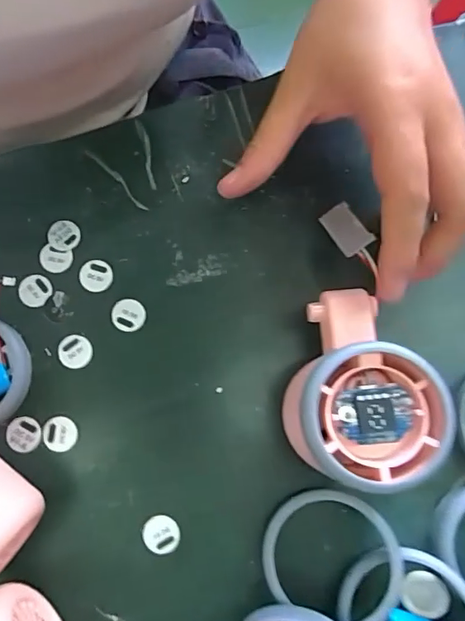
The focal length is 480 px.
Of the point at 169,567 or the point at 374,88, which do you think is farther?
the point at 169,567

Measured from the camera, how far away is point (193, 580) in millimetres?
222

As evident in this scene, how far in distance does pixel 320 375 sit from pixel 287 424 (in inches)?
2.01

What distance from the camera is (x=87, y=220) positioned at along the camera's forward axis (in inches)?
9.82

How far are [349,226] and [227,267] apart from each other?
63 millimetres

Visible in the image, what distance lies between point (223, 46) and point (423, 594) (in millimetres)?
365

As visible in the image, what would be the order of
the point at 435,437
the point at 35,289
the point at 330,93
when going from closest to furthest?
the point at 435,437 → the point at 330,93 → the point at 35,289

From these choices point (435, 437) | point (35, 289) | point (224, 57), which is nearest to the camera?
point (435, 437)

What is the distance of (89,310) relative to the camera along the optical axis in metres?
0.241

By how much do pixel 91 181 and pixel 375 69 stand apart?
148mm

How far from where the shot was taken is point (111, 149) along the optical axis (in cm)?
26.0

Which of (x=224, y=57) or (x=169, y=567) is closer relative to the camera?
(x=169, y=567)

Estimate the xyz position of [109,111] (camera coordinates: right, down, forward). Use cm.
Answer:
(-8.0, -12.6, 30.0)

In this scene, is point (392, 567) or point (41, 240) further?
point (41, 240)

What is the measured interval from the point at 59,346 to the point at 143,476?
7.7 centimetres

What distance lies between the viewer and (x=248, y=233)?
257 mm

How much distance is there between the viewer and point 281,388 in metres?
0.238

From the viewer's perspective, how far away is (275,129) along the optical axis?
220 mm

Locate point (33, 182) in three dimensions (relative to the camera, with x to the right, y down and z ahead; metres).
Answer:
(-0.110, -0.070, 0.253)

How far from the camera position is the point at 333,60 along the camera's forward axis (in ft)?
0.682

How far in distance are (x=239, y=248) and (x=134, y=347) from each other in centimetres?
7.5

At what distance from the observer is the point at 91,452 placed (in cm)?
22.7

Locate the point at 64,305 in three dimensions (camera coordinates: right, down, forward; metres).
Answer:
(-0.089, -0.003, 0.240)
